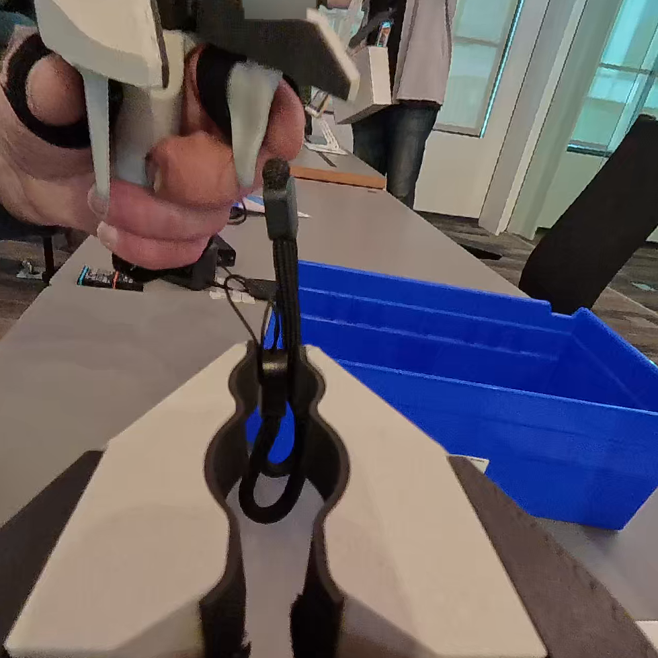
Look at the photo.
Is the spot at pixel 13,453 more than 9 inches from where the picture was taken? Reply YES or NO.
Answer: YES
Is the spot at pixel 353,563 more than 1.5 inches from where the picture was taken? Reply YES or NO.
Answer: YES
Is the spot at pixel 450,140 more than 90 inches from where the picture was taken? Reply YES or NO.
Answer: YES
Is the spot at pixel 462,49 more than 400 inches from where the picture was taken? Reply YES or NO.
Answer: NO
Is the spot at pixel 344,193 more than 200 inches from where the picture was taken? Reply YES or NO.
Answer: NO
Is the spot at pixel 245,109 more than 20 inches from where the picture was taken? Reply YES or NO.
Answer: NO
